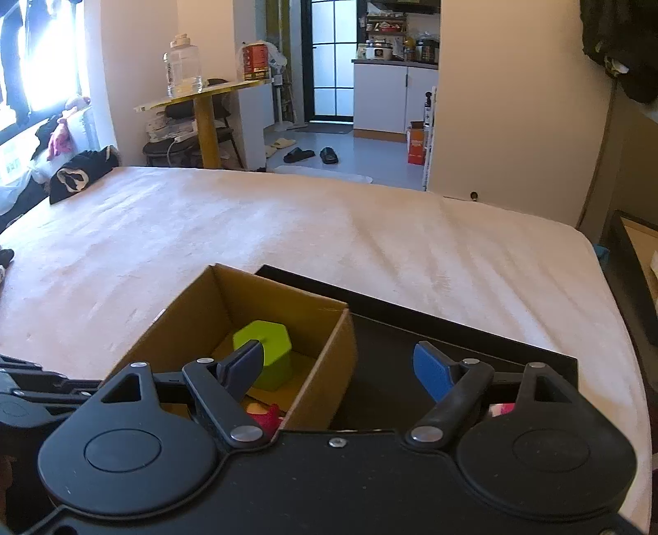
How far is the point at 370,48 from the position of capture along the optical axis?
2.166 metres

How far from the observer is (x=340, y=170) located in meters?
1.993

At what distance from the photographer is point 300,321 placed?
0.915 feet

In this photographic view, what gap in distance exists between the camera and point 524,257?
46.1 centimetres

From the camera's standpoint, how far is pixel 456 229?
532mm

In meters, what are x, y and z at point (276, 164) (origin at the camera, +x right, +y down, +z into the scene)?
(-0.437, -0.751, 2.055)

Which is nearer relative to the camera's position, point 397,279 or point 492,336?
point 492,336

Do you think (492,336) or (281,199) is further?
(281,199)

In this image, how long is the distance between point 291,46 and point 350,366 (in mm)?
3458

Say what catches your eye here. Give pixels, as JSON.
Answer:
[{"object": "black tray", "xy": [411, 342]}]

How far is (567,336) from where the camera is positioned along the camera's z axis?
324mm

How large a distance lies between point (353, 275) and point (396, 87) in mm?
2447

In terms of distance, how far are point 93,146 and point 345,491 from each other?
2351 mm

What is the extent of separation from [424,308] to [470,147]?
1.272 meters

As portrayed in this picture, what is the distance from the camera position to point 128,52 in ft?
3.469

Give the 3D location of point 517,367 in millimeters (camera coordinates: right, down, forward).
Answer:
(202, 108, 291)

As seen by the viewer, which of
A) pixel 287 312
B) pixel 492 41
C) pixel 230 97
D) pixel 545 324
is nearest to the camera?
pixel 287 312

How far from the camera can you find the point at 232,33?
127.3 centimetres
